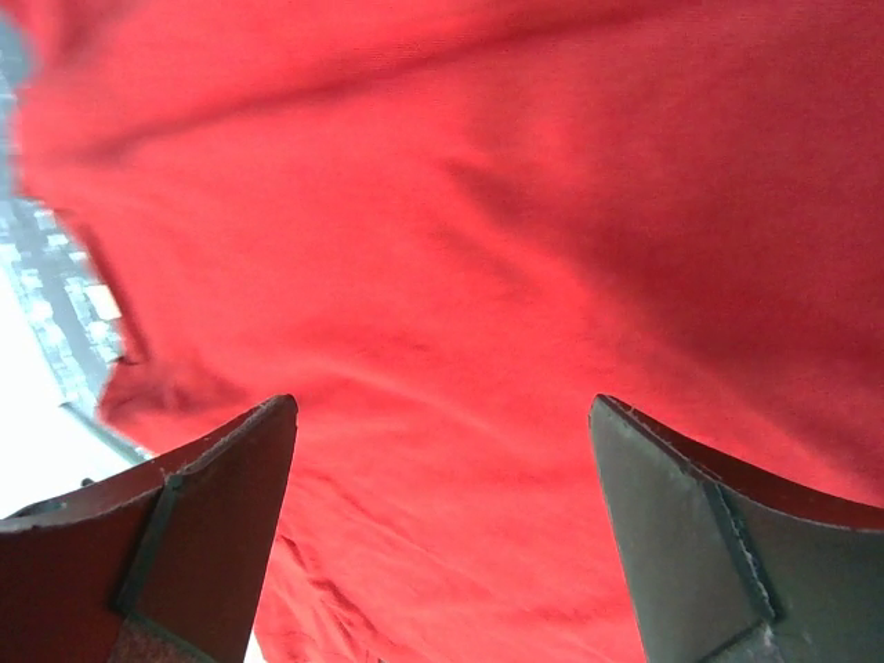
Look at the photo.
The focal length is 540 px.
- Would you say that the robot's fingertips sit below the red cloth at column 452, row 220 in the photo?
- yes
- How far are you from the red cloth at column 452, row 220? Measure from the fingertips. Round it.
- 6 cm
